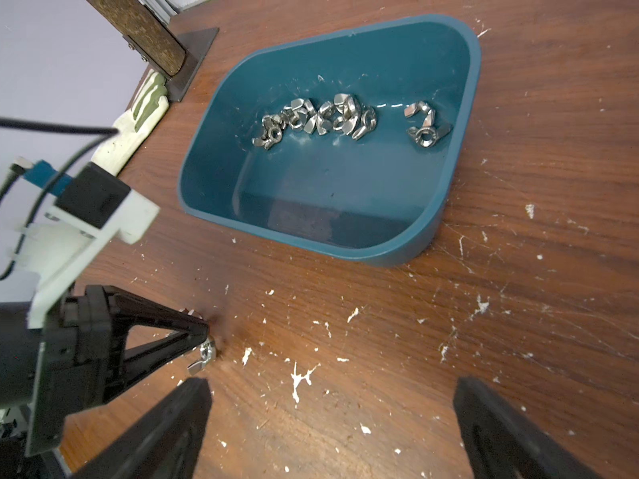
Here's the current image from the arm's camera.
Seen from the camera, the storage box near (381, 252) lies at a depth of 14.6 centimeters.
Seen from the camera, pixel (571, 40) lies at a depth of 20.1 centimeters.
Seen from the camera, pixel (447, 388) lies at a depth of 16.7 centimeters.
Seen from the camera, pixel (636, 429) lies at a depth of 12.7 centimeters.
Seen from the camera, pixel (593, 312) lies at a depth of 14.8 centimeters.
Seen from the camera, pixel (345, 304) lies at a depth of 21.6 centimeters.
